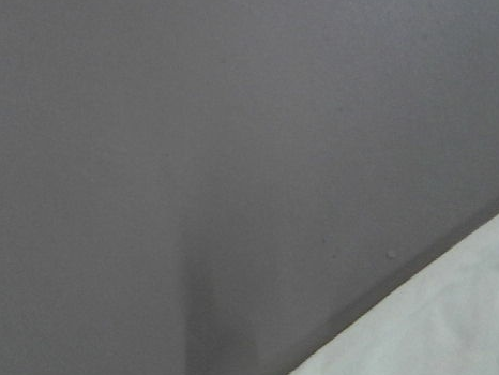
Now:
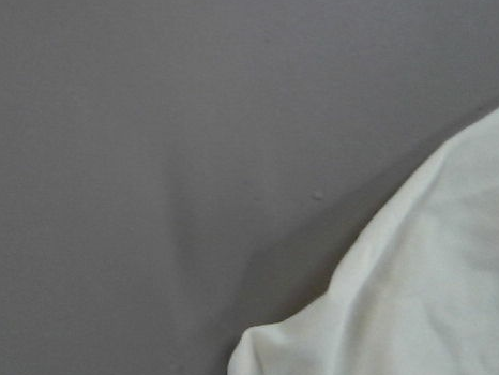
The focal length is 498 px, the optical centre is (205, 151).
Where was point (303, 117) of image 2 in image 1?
[376, 180]
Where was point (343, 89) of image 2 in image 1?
[412, 154]
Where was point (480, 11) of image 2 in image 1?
out of view
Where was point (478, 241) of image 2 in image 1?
out of view
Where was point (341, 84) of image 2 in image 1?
[410, 149]
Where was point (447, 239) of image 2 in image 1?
out of view
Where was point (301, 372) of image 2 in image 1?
out of view
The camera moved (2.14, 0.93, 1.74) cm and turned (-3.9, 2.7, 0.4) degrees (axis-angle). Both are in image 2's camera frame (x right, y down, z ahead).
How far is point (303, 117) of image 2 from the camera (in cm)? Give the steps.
Same point in image 1: (376, 180)
Lens distortion: small
Without the rotation = (376, 180) rotated by (3.9, -2.7, -0.4) degrees = (350, 145)
Parallax in x = 350 − 303 = 47 px
Pixels from centre = 350 − 205 = 145 px
Depth = (focal length × move right − pixels from centre × move ahead) ÷ parallax = (498 × 2.14 − 145 × 1.74) ÷ 47 = (1065.72 − 252.3) ÷ 47 = 813.42 ÷ 47 = 17.3 cm
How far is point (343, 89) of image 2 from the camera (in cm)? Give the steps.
Same point in image 1: (412, 154)
Lens distortion: small
Without the rotation = (412, 154) rotated by (3.9, -2.7, -0.4) degrees = (385, 119)
Parallax in x = 385 − 343 = 42 px
Pixels from centre = 385 − 205 = 180 px
Depth = (focal length × move right − pixels from centre × move ahead) ÷ parallax = (498 × 2.14 − 180 × 1.74) ÷ 42 = (1065.72 − 313.2) ÷ 42 = 752.52 ÷ 42 = 17.9 cm
